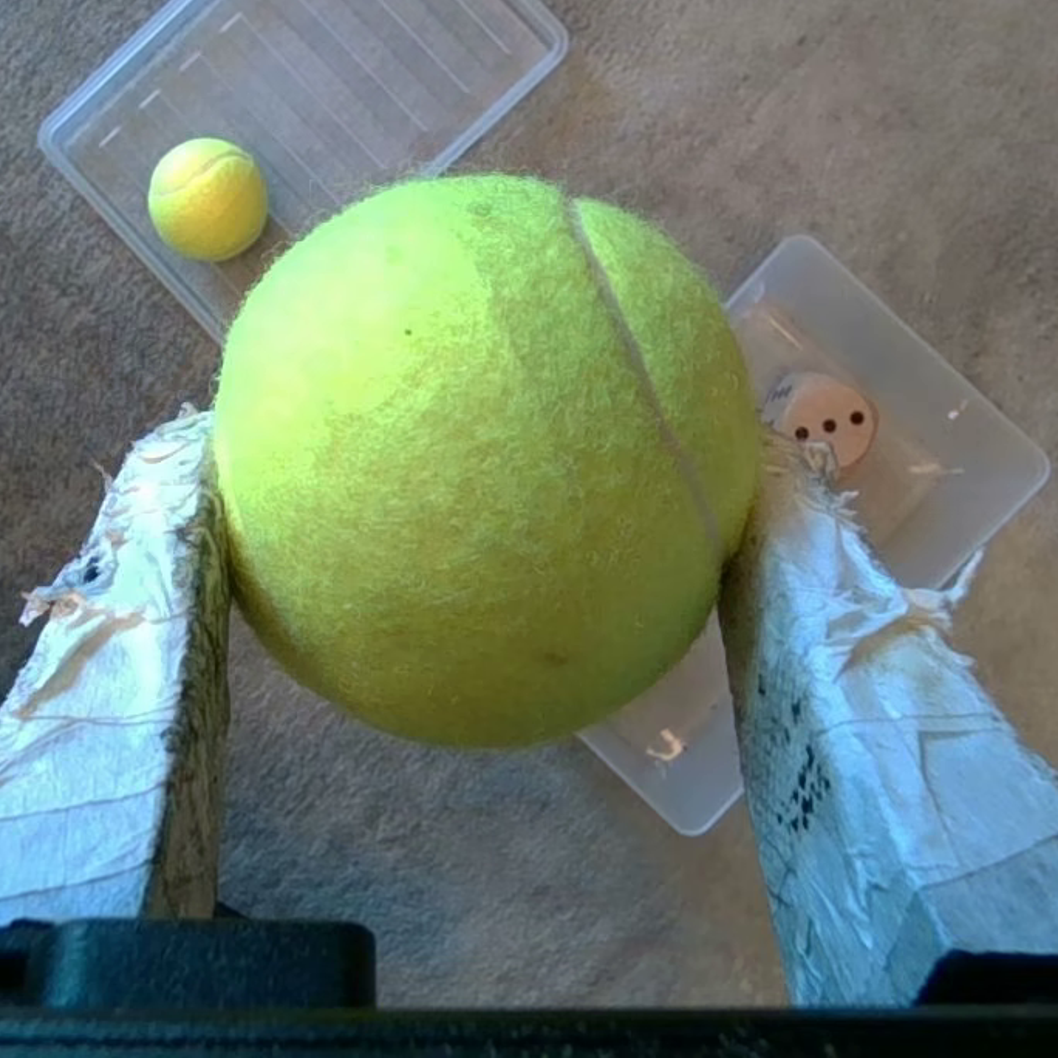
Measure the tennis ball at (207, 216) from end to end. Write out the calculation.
Real size ≈ 6.5 cm
Opposite edges: (207, 138), (207, 260)
Size in the image = 260 - 138 = 122 px
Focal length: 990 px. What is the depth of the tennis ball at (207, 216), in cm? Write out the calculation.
Depth = focal length * real size / size in the image = 990 * 6.5 / 122 = 52.7 cm
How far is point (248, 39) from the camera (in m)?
0.586
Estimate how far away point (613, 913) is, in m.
0.577
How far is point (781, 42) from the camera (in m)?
0.570
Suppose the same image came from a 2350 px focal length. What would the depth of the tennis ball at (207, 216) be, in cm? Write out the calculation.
Depth = focal length * real size / size in the image = 2350 * 6.5 / 122 = 125.2 cm
